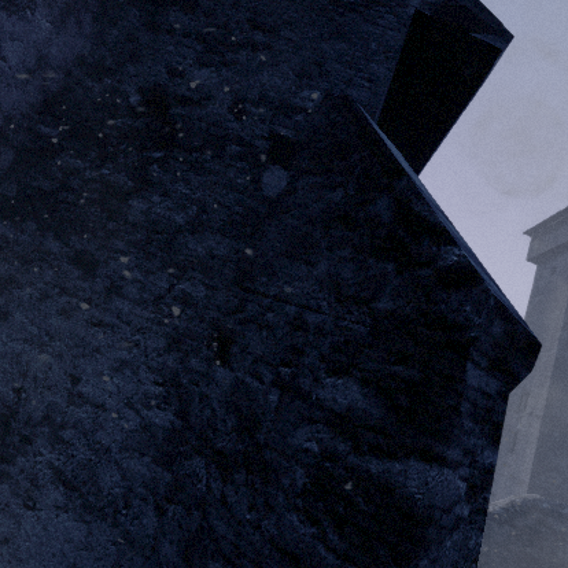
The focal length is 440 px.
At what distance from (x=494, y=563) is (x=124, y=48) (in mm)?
13145

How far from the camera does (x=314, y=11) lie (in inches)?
127

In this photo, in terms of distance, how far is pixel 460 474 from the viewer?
1946 millimetres

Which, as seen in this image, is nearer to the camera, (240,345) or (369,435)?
(369,435)

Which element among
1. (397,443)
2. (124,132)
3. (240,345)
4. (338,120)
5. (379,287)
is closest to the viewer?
(397,443)

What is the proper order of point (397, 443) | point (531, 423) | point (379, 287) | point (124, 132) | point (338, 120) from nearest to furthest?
1. point (397, 443)
2. point (379, 287)
3. point (338, 120)
4. point (124, 132)
5. point (531, 423)

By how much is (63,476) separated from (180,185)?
6.34 ft

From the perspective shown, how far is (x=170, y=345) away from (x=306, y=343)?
94 cm

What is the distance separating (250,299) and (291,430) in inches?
32.6

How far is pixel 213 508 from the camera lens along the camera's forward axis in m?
2.33

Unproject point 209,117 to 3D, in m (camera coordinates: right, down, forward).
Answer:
(-0.56, -1.23, 3.07)

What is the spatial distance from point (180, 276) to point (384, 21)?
2438 mm

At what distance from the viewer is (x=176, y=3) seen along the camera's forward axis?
3.29 m

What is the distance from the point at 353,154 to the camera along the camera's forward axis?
8.53 ft

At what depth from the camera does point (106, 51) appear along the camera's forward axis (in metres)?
3.22

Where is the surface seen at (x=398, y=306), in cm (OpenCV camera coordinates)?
(50, 9, 204)

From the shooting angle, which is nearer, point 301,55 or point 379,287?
point 379,287

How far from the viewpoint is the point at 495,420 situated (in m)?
2.18

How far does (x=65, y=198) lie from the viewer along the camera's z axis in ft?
9.78

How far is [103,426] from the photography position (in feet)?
8.80

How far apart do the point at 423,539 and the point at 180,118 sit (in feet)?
9.22

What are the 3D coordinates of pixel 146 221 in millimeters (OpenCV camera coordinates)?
(-958, -436, 2927)

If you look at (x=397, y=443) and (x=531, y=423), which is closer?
(x=397, y=443)
